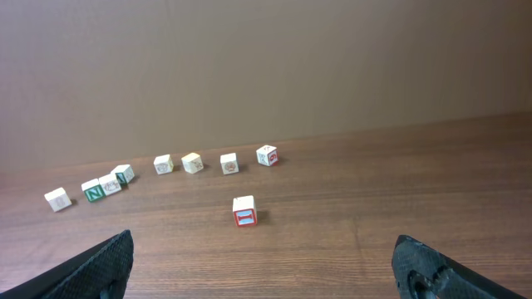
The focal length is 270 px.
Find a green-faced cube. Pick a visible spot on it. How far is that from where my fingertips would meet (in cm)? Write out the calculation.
Where the fingertips would meet: pixel (262, 248), depth ≈ 9.5 cm
Green-faced cube: pixel (93, 190), depth ≈ 51.0 cm
Ahead = object depth - fingertip depth = 51.0 - 9.5 = 41.5 cm
Right of the fingertips ≈ -32.4 cm
Down from the fingertips ≈ 4.5 cm
Total distance = √(ahead² + right² + down²) = √(41.5² + (-32.4)² + 4.5²) = 52.8 cm
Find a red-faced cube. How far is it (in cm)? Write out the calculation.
Position in the image: (267, 153)
Opposite edges: (257, 157), (277, 154)
Size in the image = √((277 - 257)² + (157 - 154)²) = 20 px
Real size ≈ 3.9 cm
Distance = focal length · real size / size in the image = 270 · 3.9 / 20 = 52.6 cm
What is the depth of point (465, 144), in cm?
48.2
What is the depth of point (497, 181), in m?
0.38
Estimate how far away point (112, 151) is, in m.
0.67
